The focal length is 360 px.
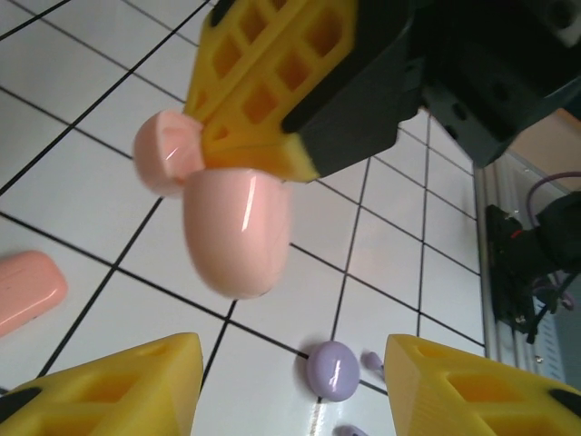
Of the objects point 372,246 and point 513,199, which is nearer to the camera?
point 372,246

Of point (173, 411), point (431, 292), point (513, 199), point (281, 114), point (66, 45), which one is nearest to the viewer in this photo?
point (173, 411)

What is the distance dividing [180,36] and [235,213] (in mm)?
446

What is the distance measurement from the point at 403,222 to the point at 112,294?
0.347 meters

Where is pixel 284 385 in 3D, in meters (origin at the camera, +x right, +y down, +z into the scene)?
(-0.003, 0.138, 0.298)

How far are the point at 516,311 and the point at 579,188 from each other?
43.6cm

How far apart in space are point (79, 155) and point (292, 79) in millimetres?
284

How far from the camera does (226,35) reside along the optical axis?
0.338 feet

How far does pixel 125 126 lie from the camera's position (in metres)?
0.348

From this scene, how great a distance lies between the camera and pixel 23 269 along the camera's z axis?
23.7 centimetres

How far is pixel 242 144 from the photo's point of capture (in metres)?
0.100

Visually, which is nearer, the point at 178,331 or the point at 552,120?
the point at 178,331

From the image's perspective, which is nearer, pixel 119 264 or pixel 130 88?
pixel 119 264

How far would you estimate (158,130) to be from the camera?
85 mm

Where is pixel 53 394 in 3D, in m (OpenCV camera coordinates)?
(-0.041, 0.030, 0.062)

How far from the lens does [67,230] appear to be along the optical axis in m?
0.280

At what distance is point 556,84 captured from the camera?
86mm

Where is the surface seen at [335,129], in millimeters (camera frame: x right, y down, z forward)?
(13, -25, 99)

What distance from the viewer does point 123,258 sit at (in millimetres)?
289

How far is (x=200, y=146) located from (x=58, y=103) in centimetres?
30.2

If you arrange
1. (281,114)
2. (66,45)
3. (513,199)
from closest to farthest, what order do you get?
(281,114)
(66,45)
(513,199)

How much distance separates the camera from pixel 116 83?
1.205 feet

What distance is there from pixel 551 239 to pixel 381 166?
0.225 meters
